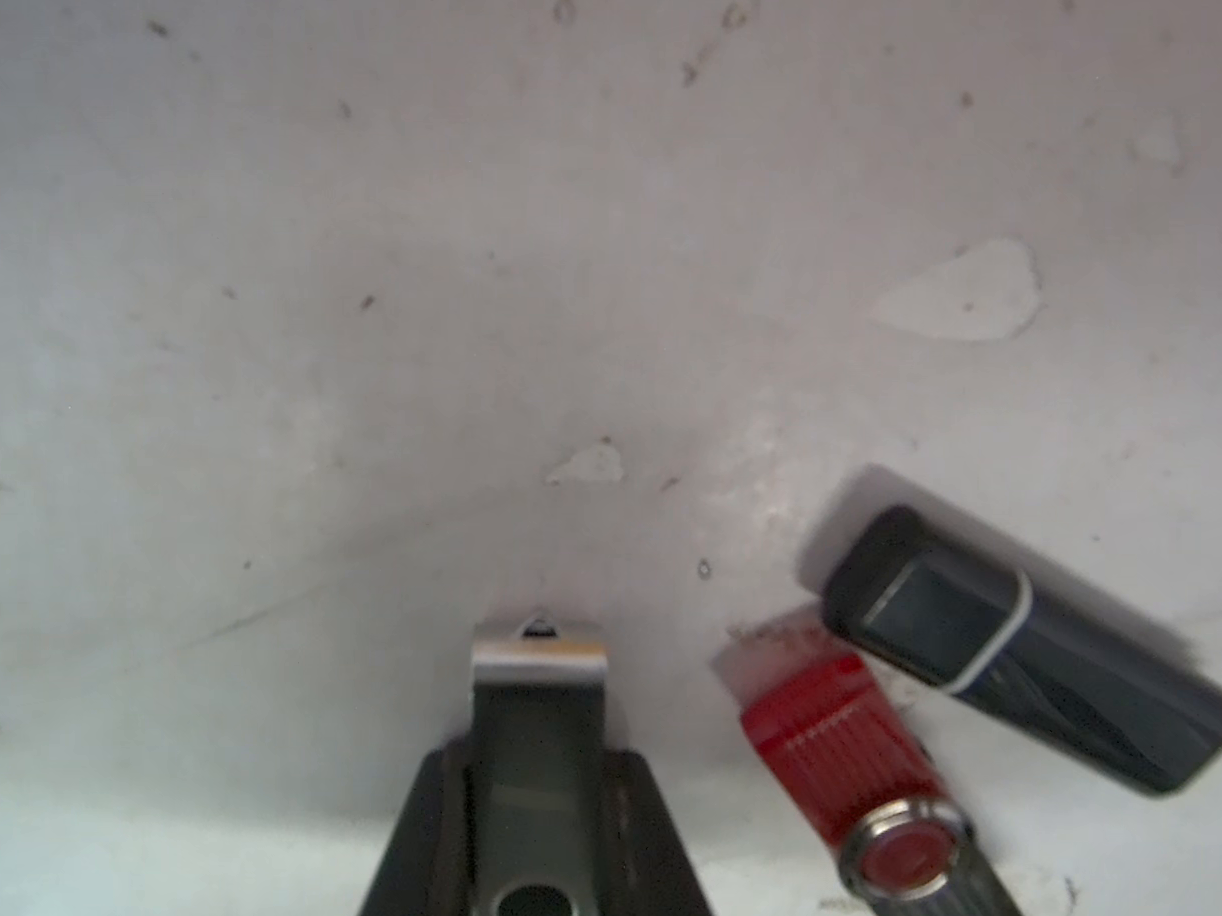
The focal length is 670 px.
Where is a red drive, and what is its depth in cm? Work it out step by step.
Pixel: (844, 757)
Edge pixels: (791, 677), (933, 892)
Span in the image = √((933 - 791)² + (892 - 677)²) = 258 px
Actual span ≈ 3.5 cm
Depth = focal length · actual span / span in the image = 670 · 3.5 / 258 = 9.1 cm
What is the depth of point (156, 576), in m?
0.085
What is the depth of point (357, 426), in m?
0.079
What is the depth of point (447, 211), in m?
0.071
